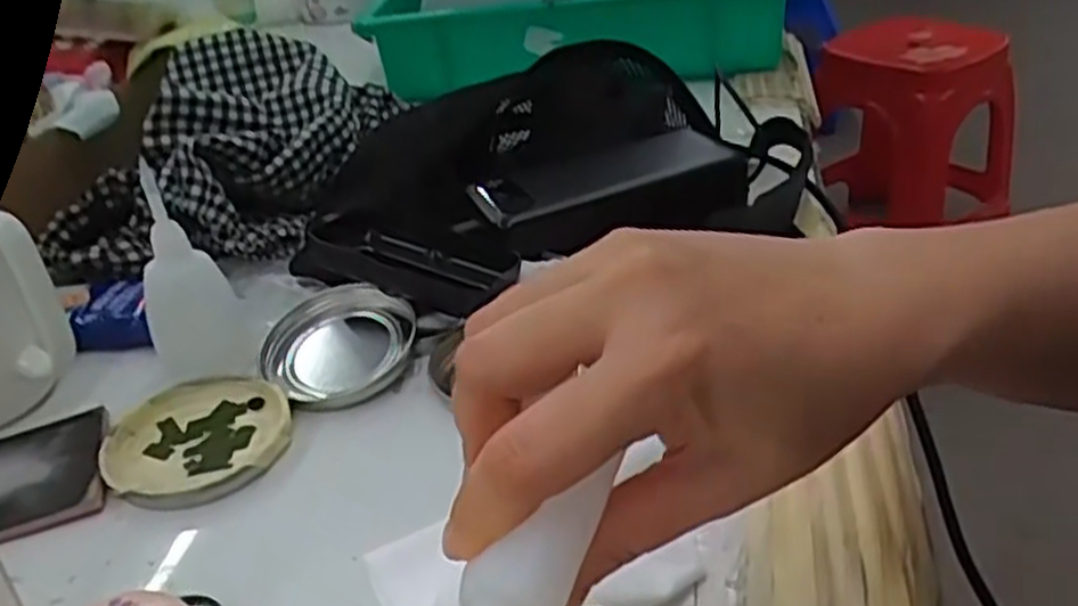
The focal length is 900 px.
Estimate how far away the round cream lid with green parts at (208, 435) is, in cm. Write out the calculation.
Edges: (99, 467), (292, 419)
Real span ≈ 8.9 cm
Span in the image = √((292 − 99)² + (467 − 419)²) = 199 px
Distance from the camera = focal length × real span ÷ span in the image = 900 × 8.9 ÷ 199 = 40.3 cm
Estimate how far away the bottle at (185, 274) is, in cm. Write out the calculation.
Edges: (141, 158), (215, 376)
Real span ≈ 11.2 cm
Span in the image = √((215 − 141)² + (376 − 158)²) = 230 px
Distance from the camera = focal length × real span ÷ span in the image = 900 × 11.2 ÷ 230 = 43.8 cm
